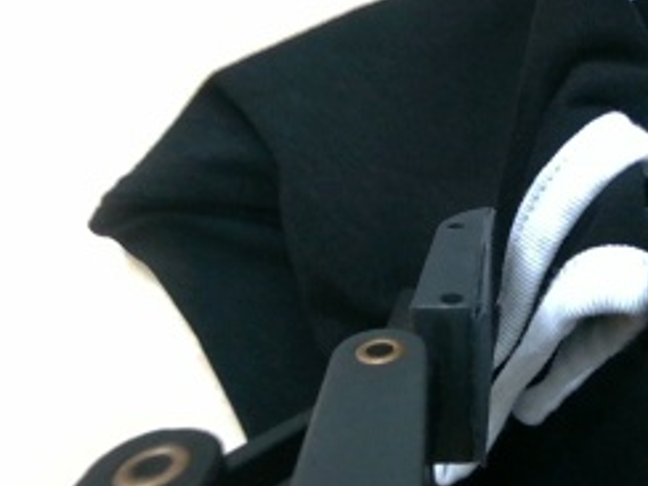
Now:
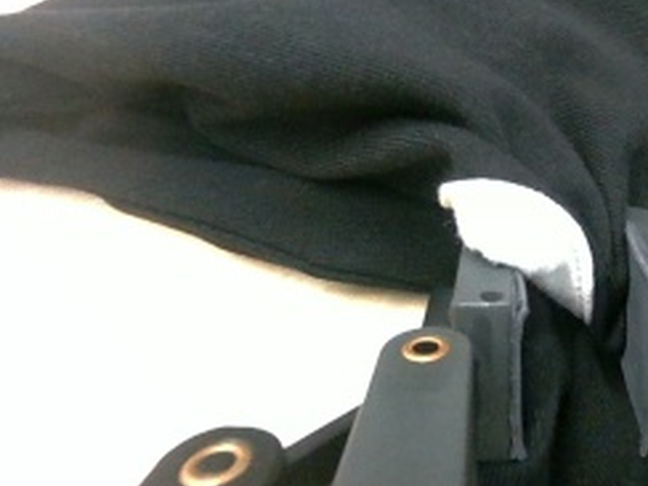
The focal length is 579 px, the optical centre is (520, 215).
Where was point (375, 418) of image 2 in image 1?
on the gripper
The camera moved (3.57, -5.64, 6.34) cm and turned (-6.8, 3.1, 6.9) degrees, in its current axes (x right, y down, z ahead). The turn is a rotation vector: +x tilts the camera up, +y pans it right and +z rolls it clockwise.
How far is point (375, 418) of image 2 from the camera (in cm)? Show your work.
Match in image 1: it moves with the camera, so can't triangulate
Depth ≈ 6.0 cm
